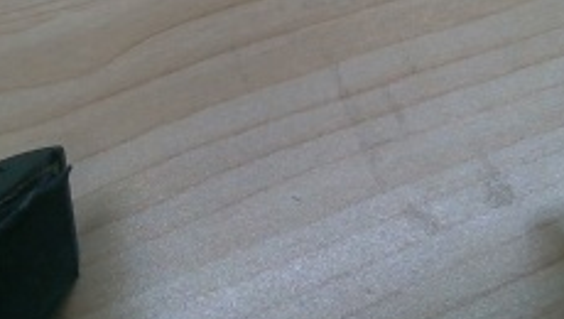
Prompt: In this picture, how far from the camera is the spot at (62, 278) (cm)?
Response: Estimated at 8.6 cm.

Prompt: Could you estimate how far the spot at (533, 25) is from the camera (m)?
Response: Approximately 0.122 m.

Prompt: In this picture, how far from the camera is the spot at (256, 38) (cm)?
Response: Depth: 12.1 cm.

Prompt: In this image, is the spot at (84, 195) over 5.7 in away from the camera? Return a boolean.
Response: false

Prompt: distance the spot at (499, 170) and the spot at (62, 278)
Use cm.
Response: Around 8.4 cm.

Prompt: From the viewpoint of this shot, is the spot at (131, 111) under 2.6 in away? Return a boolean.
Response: false

